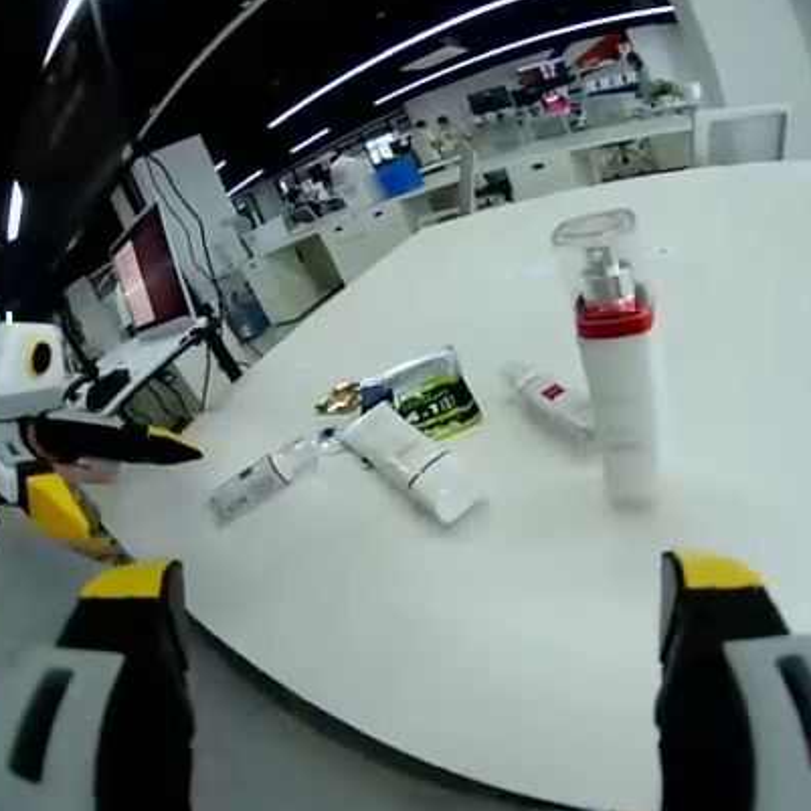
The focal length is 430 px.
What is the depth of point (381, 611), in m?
0.237
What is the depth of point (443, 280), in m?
0.746
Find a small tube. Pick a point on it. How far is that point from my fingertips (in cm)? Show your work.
Where the fingertips would meet: at (456, 547), depth ≈ 12.8 cm
Small tube: at (413, 462), depth ≈ 30.8 cm
Ahead = object depth - fingertip depth = 30.8 - 12.8 = 18.0 cm
Right of the fingertips ≈ -1.7 cm
Down from the fingertips ≈ 1.0 cm
Distance = sqrt(ahead^2 + right^2 + down^2) = sqrt(18.0^2 + (-1.7)^2 + 1.0^2) = 18.1 cm
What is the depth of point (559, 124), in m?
3.623
